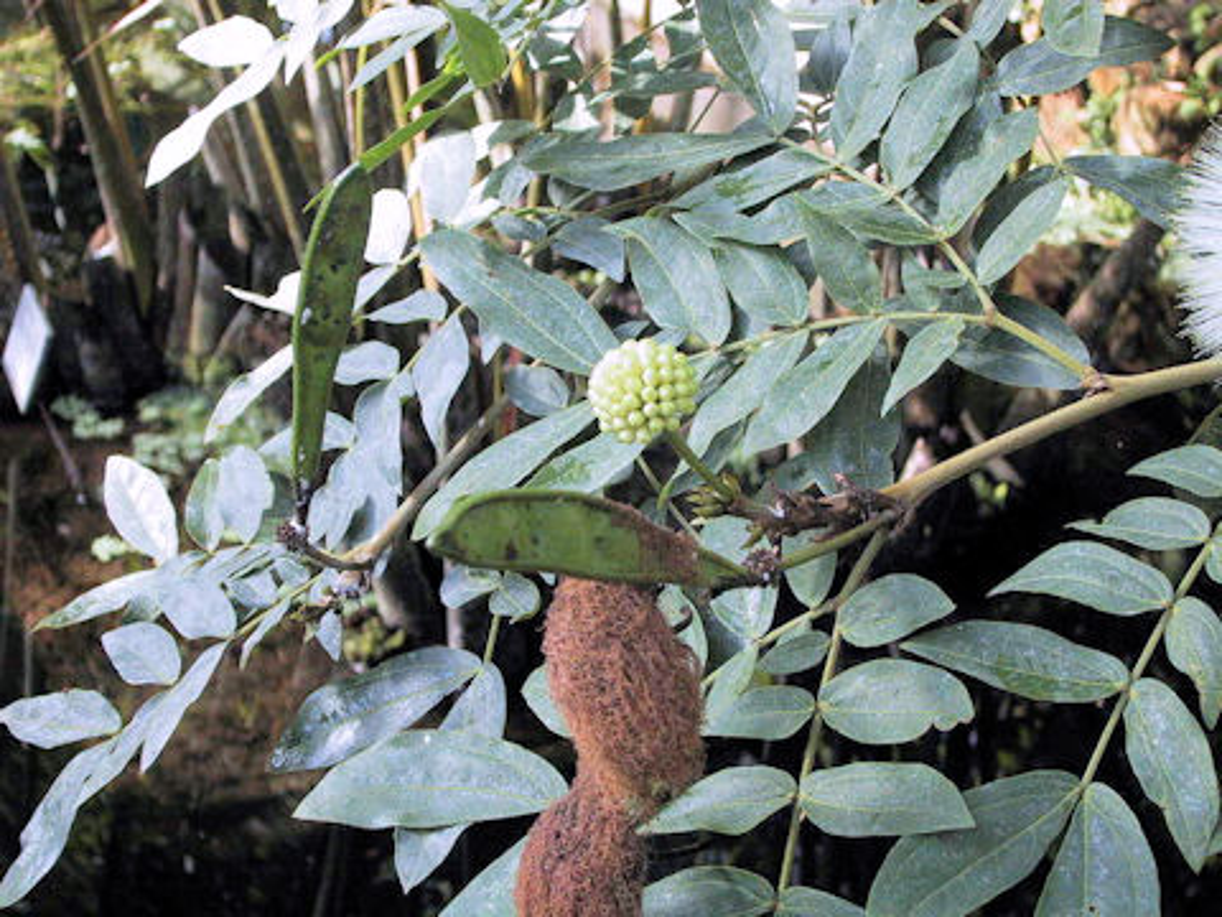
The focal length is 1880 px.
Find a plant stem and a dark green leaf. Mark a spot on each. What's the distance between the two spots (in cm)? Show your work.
Plant stem: pixel (818, 717), depth ≈ 36.6 cm
Dark green leaf: pixel (421, 775), depth ≈ 34.9 cm
Offset in the image plane ≈ 7.6 cm
Depth offset = 36.6 − 34.9 = 1.7 cm
Straight-line distance = √(offset in the image plane² + depth offset²) = √(7.6² + 1.7²) = 7.8 cm
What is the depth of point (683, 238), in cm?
39.4
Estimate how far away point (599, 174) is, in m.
0.408
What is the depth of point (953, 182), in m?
0.393
